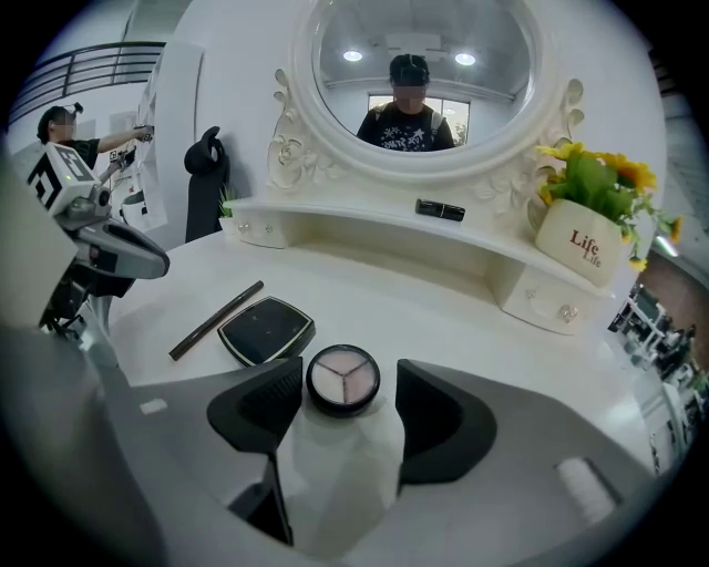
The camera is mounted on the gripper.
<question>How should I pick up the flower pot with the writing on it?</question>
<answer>Hold it by the sides of the pot rather than by the flowers, and keep it upright.</answer>
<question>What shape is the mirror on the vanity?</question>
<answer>Rounded, like an oval.</answer>
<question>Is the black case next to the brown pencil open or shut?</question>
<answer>The black case is shut.</answer>
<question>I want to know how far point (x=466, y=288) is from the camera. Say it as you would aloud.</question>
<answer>Twenty-three centimetres</answer>
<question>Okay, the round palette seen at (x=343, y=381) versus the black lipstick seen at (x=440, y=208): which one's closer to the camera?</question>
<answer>The round palette</answer>
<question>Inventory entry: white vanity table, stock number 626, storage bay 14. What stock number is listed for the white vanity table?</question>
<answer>The white vanity table is listed under stock number 626.</answer>
